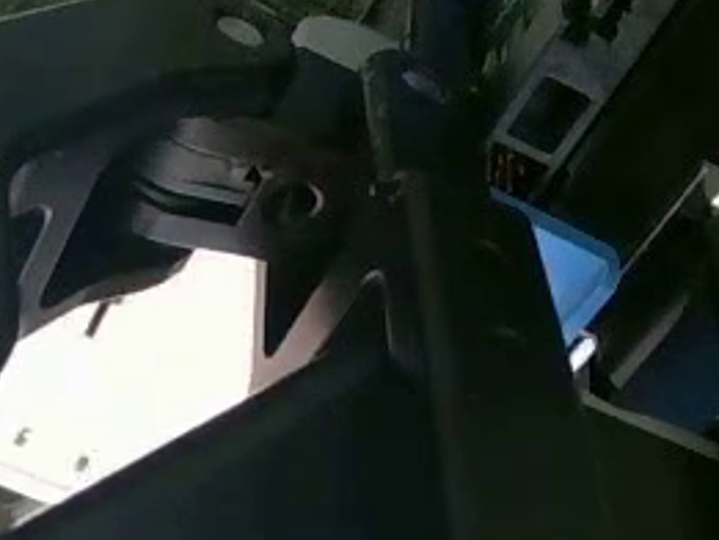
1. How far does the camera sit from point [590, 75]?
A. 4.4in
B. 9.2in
A.
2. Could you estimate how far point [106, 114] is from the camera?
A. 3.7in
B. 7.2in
A.
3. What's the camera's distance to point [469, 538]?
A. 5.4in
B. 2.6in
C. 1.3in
B.
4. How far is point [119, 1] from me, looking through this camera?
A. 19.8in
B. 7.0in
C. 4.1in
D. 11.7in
C.
